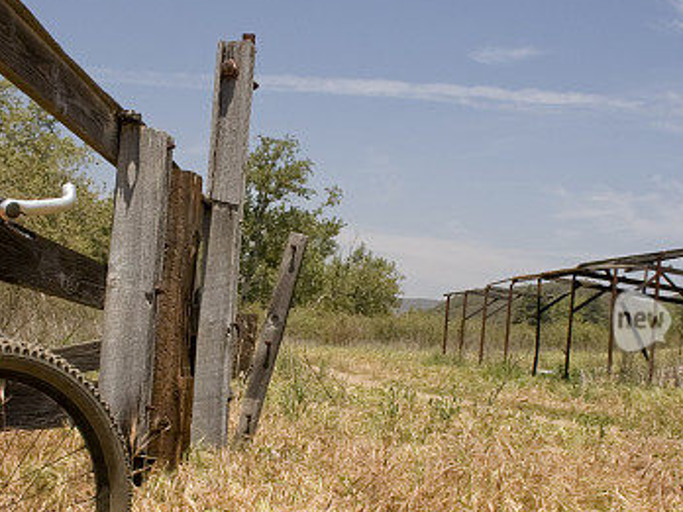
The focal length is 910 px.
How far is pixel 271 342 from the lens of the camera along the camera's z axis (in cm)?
648

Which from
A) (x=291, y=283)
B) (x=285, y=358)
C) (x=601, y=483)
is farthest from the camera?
(x=285, y=358)

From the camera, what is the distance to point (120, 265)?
3.89m

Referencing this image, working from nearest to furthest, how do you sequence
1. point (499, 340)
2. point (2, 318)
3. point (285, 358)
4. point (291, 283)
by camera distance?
point (291, 283) → point (2, 318) → point (285, 358) → point (499, 340)

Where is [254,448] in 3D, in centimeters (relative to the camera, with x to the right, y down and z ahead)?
(-50, 110, 510)

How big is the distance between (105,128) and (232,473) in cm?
172

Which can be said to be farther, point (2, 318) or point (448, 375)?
point (448, 375)

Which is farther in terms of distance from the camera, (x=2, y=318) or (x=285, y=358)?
(x=285, y=358)

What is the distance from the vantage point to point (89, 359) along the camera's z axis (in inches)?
157

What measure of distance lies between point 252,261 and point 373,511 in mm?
47252

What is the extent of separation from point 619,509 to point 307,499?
1502 millimetres

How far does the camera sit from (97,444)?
280 cm

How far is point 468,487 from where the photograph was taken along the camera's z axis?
4336mm

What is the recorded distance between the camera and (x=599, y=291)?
1968cm

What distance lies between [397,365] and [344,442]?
16.9 m

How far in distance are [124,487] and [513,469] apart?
2.49m

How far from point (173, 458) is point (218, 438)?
64 cm

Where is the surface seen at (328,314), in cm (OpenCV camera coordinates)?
(-76, 323, 4936)

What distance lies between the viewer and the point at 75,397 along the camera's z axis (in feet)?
8.93

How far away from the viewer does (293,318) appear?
1886 inches

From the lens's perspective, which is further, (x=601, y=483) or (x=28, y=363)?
(x=601, y=483)

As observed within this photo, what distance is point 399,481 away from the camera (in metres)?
4.34

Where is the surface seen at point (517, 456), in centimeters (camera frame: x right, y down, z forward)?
(98, 113, 517)
